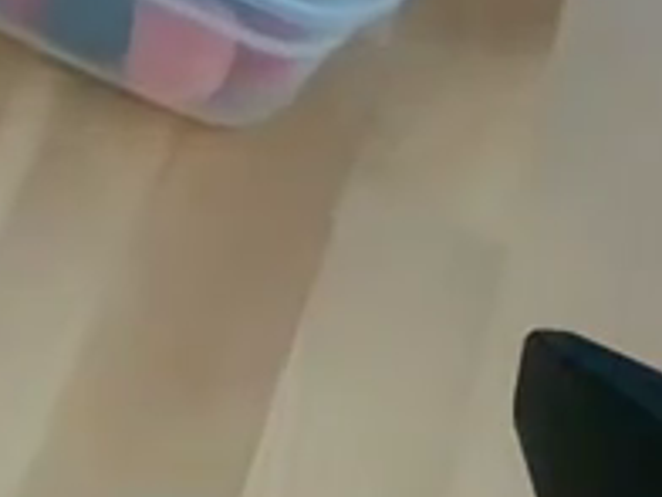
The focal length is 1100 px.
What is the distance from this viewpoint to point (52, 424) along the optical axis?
262mm

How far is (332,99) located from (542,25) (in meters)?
0.080

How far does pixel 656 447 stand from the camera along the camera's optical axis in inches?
3.48

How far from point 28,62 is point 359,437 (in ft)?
0.448

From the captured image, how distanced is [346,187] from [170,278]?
60 millimetres

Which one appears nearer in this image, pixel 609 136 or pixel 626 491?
pixel 626 491

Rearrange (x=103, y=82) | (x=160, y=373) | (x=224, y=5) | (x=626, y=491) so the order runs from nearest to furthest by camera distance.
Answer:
(x=626, y=491) → (x=224, y=5) → (x=160, y=373) → (x=103, y=82)

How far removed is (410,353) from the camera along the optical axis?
11.85 inches

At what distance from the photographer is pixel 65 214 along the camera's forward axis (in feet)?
0.934

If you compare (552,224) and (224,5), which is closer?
(224,5)

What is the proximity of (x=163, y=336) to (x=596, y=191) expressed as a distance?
0.140 m

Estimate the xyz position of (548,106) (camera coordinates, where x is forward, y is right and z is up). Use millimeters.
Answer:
(349, 65, 44)

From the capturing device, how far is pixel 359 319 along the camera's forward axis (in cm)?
30.0

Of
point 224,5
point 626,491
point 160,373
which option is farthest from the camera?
point 160,373

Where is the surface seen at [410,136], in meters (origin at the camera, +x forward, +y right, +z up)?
(0.329, 0.022, 0.033)

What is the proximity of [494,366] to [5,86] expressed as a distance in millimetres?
154

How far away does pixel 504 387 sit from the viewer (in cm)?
30.6

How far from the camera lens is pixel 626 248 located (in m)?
0.337

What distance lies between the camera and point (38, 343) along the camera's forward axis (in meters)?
0.269

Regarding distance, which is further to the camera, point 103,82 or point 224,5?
point 103,82

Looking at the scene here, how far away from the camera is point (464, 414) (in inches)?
11.78

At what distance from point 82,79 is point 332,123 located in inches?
2.90

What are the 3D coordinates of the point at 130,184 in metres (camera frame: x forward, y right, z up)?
(0.294, -0.055, 0.018)
